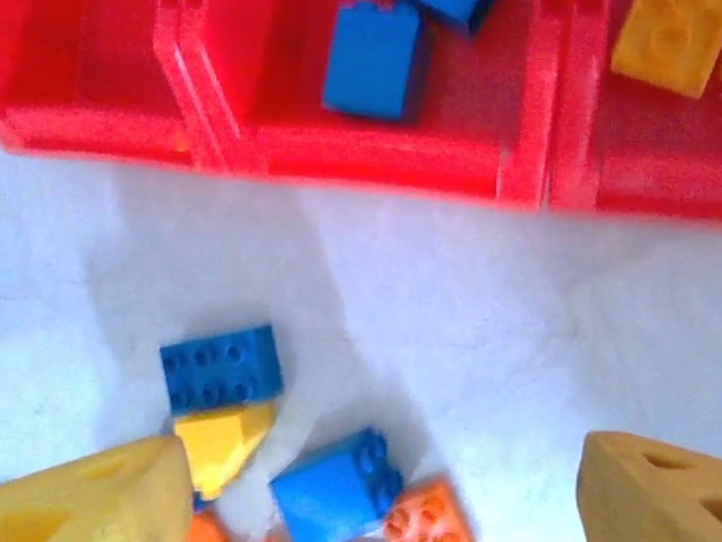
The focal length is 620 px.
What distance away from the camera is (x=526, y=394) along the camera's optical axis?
25.2 centimetres

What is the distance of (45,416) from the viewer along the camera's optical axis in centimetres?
32.5

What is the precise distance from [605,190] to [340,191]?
0.11 metres

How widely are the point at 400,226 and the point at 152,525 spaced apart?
19.3 cm

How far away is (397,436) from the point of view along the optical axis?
0.27 metres

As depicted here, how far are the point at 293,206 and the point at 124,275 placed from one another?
95 millimetres

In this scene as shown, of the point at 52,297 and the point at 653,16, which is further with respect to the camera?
the point at 52,297

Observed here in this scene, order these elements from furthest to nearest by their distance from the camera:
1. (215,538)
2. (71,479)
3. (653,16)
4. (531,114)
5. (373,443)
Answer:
(215,538), (373,443), (653,16), (531,114), (71,479)

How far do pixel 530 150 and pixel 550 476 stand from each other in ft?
0.45

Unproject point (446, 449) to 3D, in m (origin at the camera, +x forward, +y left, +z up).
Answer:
(0.264, -0.036, -0.074)

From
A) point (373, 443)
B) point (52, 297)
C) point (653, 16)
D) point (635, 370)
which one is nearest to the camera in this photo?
point (653, 16)

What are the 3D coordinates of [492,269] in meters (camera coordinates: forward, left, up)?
(0.253, -0.053, 0.001)

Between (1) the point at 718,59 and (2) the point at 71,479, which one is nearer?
(2) the point at 71,479

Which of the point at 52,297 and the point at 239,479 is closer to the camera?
the point at 239,479

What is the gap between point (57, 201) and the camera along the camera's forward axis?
0.32m

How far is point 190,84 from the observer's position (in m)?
0.21

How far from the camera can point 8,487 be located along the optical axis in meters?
0.08

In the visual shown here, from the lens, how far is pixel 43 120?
26.2cm

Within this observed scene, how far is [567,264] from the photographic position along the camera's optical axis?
0.24m

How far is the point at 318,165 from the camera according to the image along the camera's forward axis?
230 mm

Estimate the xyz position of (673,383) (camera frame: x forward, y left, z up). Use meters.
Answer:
(0.235, -0.119, -0.043)

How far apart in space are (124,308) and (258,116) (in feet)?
0.43

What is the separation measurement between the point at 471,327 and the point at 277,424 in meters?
0.10
